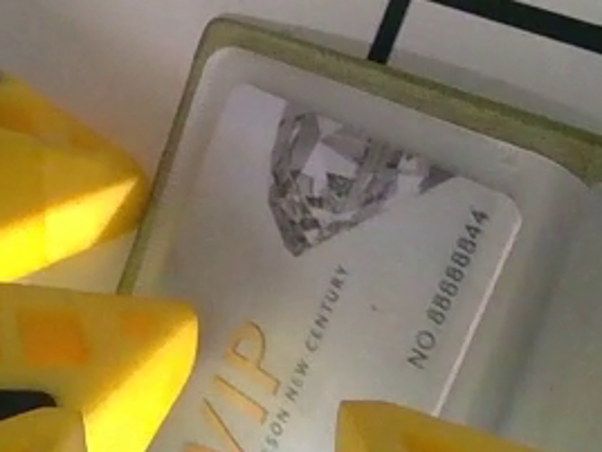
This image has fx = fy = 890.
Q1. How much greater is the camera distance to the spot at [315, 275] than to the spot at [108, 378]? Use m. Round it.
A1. Around 0.02 m, I think.

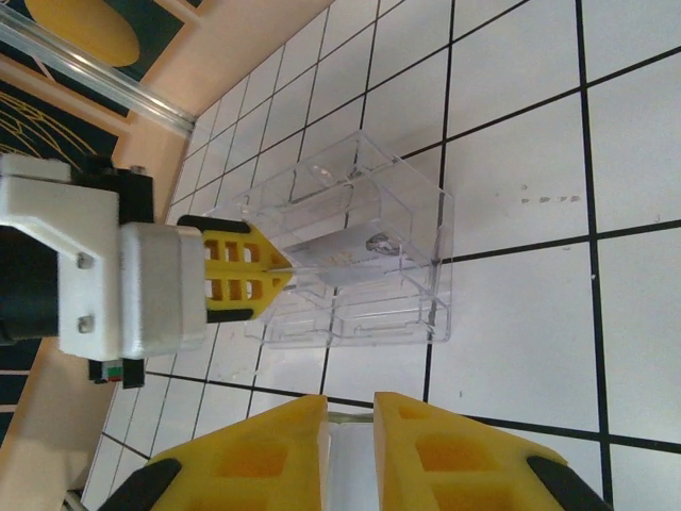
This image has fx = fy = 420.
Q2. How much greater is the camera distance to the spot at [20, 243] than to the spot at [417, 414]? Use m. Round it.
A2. Around 0.09 m, I think.

